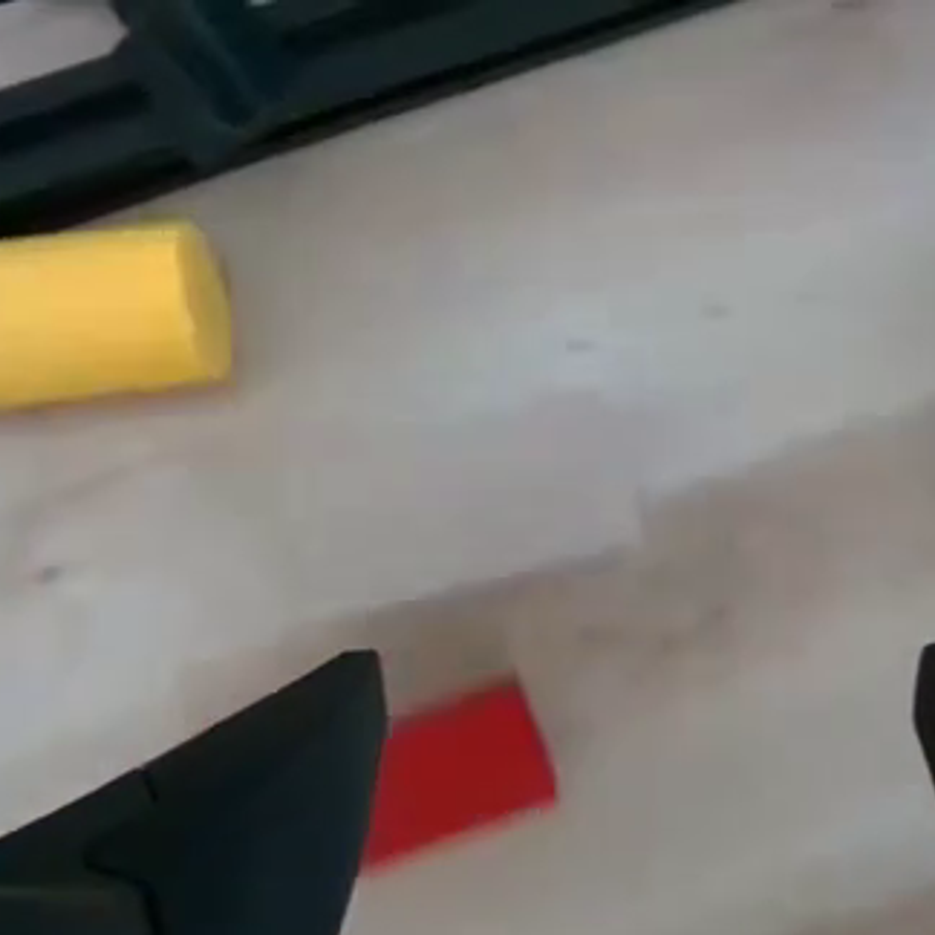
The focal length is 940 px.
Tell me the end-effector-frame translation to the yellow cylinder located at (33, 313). Left: 10.4 cm, up: 3.5 cm, forward: 7.1 cm
